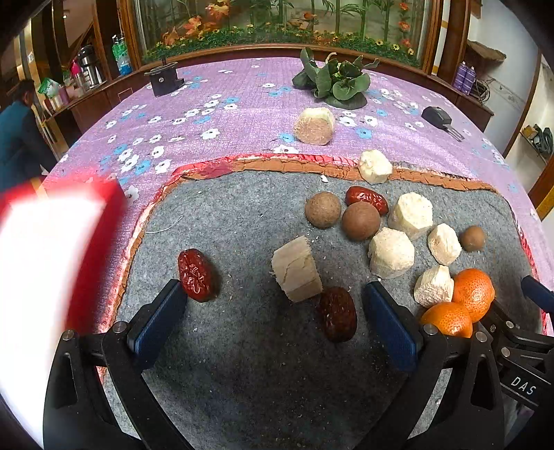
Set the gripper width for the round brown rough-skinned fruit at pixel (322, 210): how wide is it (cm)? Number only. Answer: 2.2
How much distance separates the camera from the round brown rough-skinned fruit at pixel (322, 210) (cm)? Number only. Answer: 11.9
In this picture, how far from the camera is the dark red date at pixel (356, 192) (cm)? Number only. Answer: 13.1
